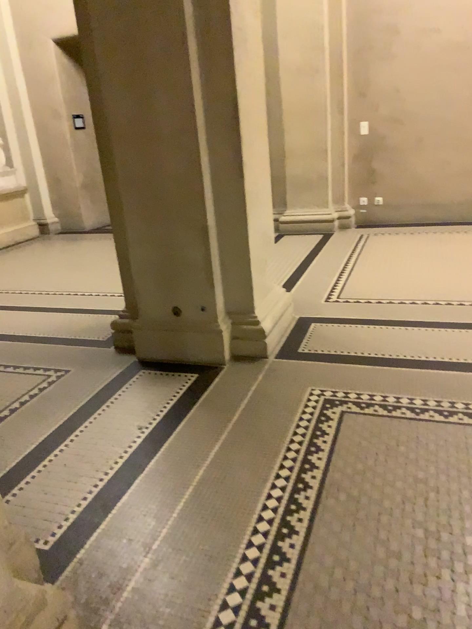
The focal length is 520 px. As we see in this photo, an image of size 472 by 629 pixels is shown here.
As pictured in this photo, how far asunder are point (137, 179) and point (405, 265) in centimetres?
270

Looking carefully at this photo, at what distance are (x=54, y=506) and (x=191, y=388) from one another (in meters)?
1.01

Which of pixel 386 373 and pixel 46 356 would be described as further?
pixel 46 356

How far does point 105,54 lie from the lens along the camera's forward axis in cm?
285

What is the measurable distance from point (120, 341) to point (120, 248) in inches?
26.4

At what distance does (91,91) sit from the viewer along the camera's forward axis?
3.15 meters

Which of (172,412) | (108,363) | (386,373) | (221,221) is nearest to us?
(172,412)

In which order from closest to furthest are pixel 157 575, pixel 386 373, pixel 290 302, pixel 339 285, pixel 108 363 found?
pixel 157 575 → pixel 386 373 → pixel 108 363 → pixel 290 302 → pixel 339 285

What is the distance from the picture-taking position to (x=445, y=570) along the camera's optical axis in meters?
1.62

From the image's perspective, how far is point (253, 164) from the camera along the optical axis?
305 centimetres

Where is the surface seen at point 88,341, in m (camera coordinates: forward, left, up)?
(3.71, 1.04, -0.24)

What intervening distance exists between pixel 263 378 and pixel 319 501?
1.03 m

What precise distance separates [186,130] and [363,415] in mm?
1725

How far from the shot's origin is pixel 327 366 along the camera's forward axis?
2996 mm

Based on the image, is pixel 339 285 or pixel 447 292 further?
pixel 339 285

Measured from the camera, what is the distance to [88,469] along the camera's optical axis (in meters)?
2.26

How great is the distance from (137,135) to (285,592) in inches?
91.5

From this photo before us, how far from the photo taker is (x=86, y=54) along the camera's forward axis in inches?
120

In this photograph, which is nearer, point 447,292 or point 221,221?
point 221,221

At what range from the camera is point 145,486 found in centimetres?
212

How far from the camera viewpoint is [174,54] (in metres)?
2.64

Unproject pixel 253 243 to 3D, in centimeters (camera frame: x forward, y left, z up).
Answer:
(314, -11, 39)

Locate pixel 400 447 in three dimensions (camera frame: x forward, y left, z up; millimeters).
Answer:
(2211, -704, -593)
